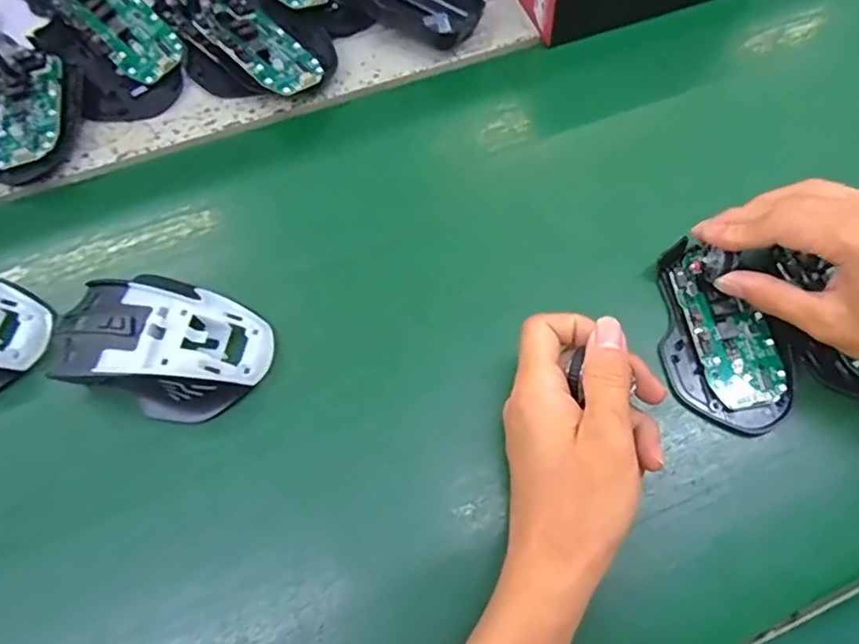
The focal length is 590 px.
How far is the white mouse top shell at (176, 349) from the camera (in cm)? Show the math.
Edge pixels: (61, 318), (265, 377)
Physical span: about 11.6 cm
Span in the image = sqrt((265 - 61)^2 + (377 - 318)^2) = 212 px
Depth = focal length * physical span / span in the image = 590 * 11.6 / 212 = 32.3 cm
